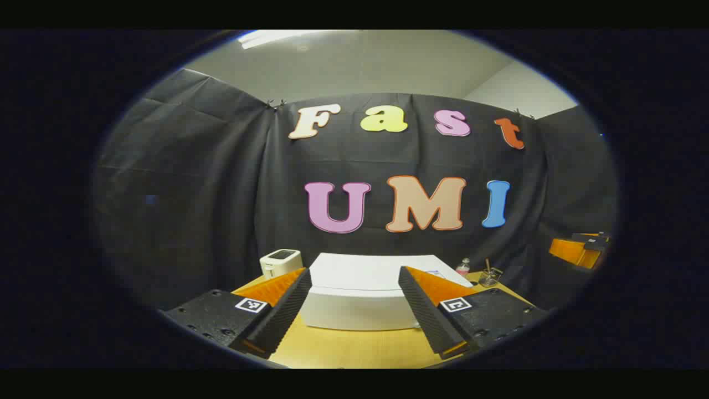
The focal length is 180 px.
What is the distance between the camera and pixel <328, 101>?
About 0.788 m.

What is the distance between the camera and pixel <232, 141>?
About 0.654 m.

What is the distance between the camera and pixel <416, 197>?
About 0.708 m.

What is the distance between the camera and pixel <330, 68>?
About 0.932 m.

What is the distance between the camera and pixel <406, 87>?
About 0.829 m.

What is the distance between the camera and pixel <217, 164>?
About 0.594 m.

